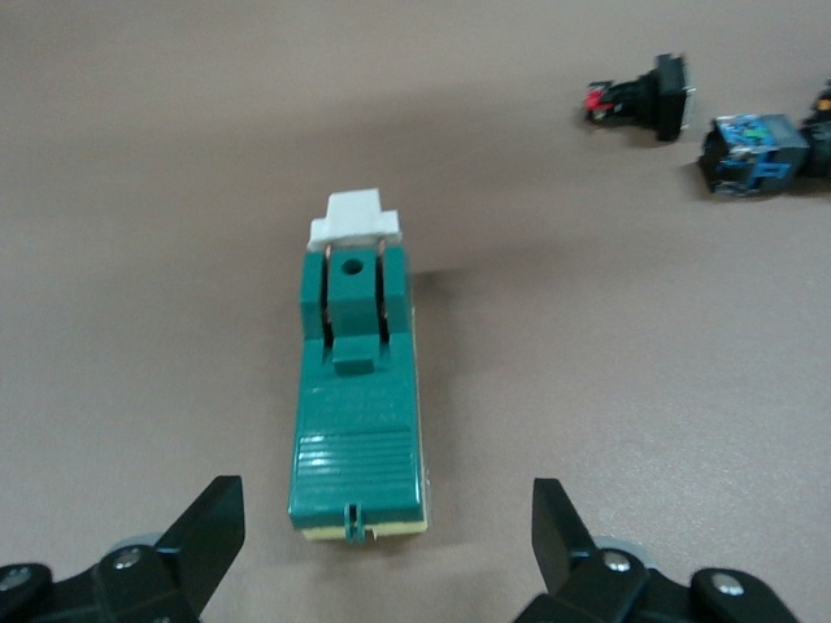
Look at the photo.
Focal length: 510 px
Could you tell me the width of the load switch? Answer: It's about 1.7in across.
